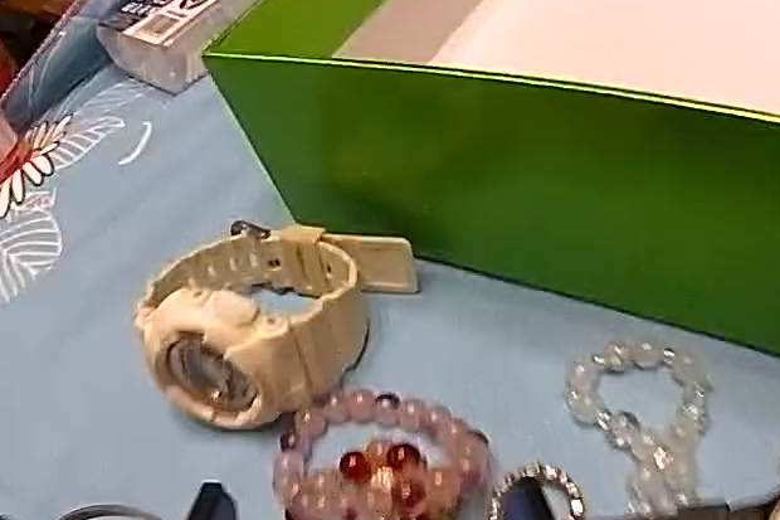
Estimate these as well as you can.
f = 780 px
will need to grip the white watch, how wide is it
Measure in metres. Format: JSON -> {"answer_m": 0.080}
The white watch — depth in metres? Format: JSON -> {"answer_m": 0.193}
